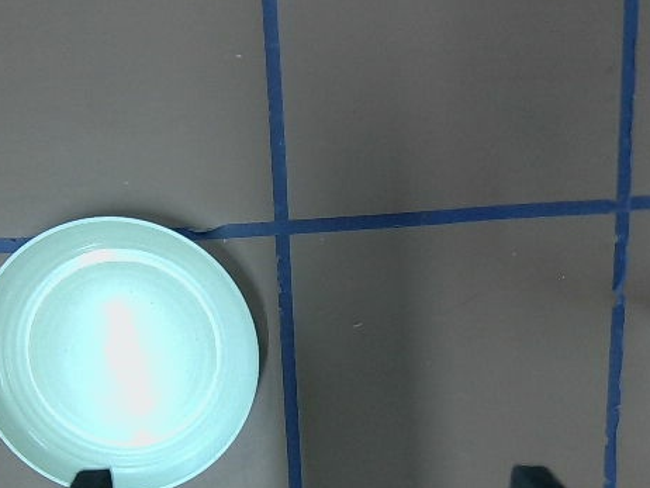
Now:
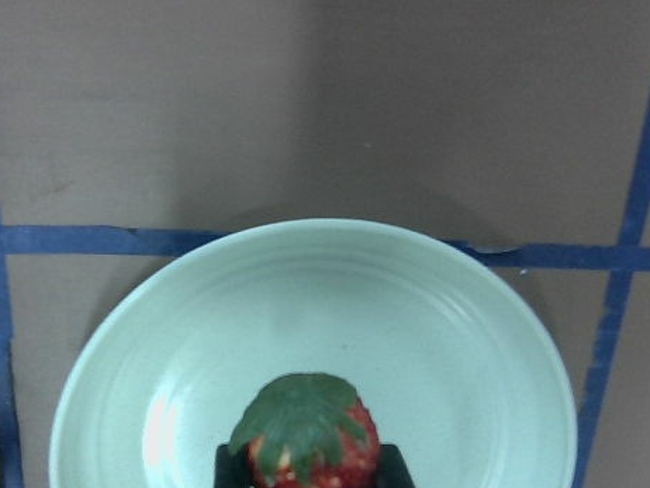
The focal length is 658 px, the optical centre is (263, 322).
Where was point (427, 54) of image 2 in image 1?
[145, 135]
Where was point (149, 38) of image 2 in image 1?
[9, 145]
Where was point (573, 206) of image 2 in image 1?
[243, 202]
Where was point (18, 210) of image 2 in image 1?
out of view
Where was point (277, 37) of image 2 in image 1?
[70, 136]
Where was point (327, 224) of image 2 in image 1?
[95, 220]
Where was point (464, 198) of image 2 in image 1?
[182, 204]
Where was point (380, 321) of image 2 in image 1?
[145, 274]
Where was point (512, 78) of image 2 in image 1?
[192, 140]
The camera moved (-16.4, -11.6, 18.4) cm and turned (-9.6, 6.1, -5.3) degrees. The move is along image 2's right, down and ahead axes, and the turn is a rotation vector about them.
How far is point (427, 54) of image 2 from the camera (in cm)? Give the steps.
In image 1: (145, 135)
Lens distortion: small
Corrected for the turn = (145, 135) rotated by (9.6, -6.1, 5.3) degrees = (85, -13)
Parallax in x = 85 − 427 = -342 px
Pixels from centre = 85 − 263 = -178 px
Depth = (focal length × move right − pixels from centre × move ahead) ÷ parallax = (658 × (-16.4) − (-178) × 18.4) ÷ (-342) = (-10791.2 − (-3275.2)) ÷ (-342) = -7516 ÷ (-342) = 22.0 cm
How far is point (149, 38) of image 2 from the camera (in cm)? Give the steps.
In image 1: (9, 145)
Lens distortion: small
Corrected for the turn = (9, 145) rotated by (9.6, -6.1, 5.3) degrees = (-71, -22)
Parallax in x = -71 − 149 = -220 px
Pixels from centre = -71 − 263 = -334 px
Depth = (focal length × move right − pixels from centre × move ahead) ÷ parallax = (658 × (-16.4) − (-334) × 18.4) ÷ (-220) = (-10791.2 − (-6145.6)) ÷ (-220) = -4645.6 ÷ (-220) = 21.1 cm
